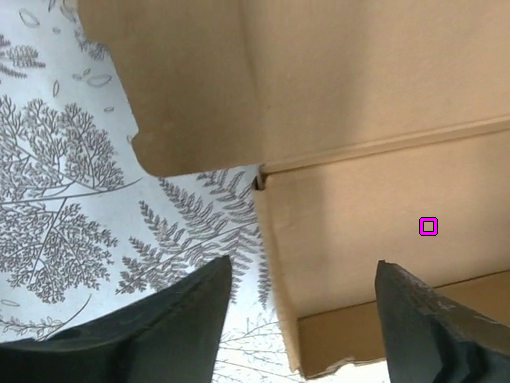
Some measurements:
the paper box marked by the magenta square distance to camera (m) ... 0.234
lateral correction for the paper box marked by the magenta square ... right
